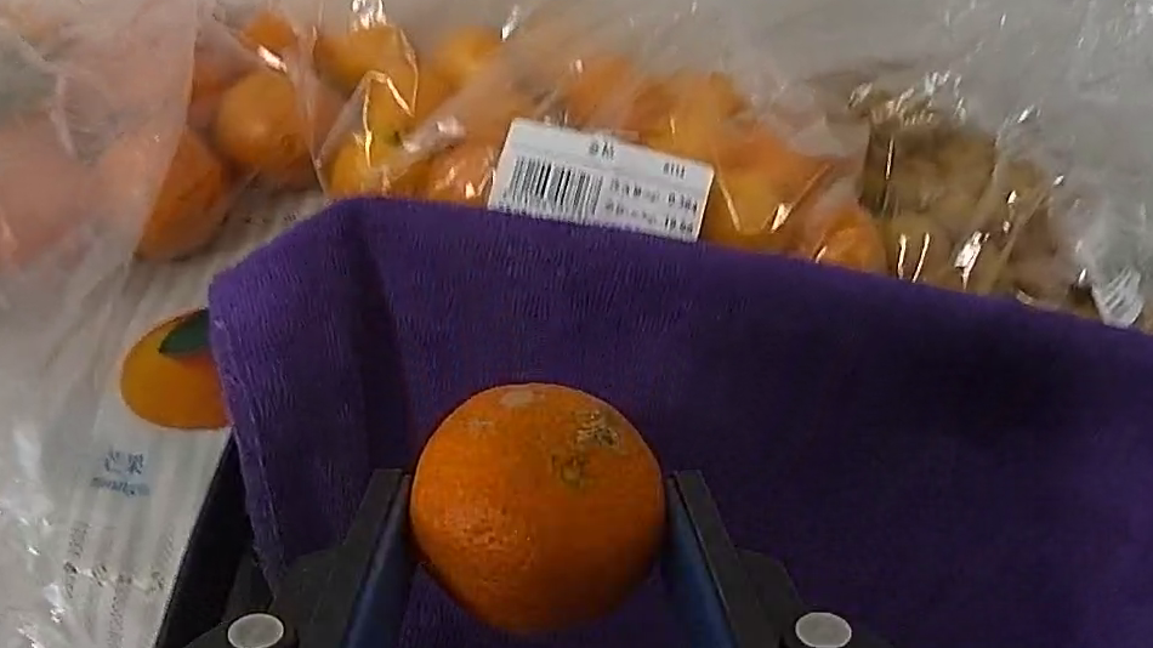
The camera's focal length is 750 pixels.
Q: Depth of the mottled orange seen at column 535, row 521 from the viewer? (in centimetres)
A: 9.7 centimetres from the camera.
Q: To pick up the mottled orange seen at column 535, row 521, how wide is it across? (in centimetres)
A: It measures about 3.7 centimetres.
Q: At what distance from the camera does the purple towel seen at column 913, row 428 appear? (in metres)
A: About 0.174 metres.
